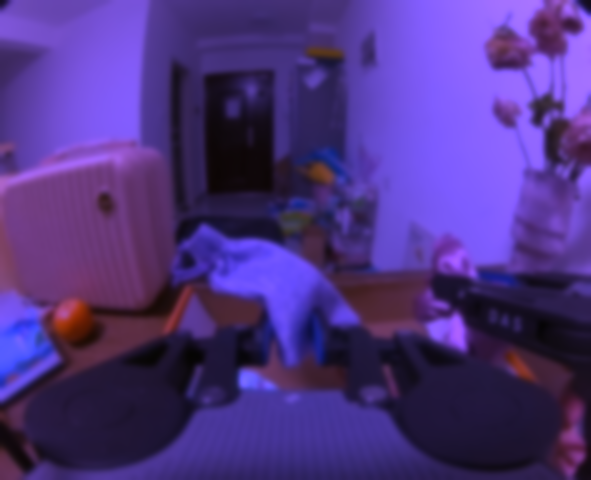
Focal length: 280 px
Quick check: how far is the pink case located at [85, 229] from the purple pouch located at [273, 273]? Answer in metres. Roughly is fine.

0.3

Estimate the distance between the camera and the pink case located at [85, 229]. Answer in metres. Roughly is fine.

0.3

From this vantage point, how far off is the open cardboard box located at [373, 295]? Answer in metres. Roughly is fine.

0.3

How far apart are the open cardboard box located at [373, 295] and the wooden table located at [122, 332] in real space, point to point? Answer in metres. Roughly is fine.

0.3

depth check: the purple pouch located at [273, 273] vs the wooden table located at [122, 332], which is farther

wooden table

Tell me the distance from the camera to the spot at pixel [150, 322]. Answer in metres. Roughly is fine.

0.3

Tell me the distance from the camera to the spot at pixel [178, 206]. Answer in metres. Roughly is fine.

3.5

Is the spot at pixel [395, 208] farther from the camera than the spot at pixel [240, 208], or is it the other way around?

spot at pixel [240, 208]

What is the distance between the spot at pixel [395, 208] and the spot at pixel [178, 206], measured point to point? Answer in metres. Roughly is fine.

2.9

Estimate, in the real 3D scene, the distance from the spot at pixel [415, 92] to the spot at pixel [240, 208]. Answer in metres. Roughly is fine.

3.0

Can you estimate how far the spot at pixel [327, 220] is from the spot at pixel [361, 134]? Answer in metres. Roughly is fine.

0.8

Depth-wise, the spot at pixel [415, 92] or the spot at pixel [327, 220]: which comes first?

spot at pixel [415, 92]

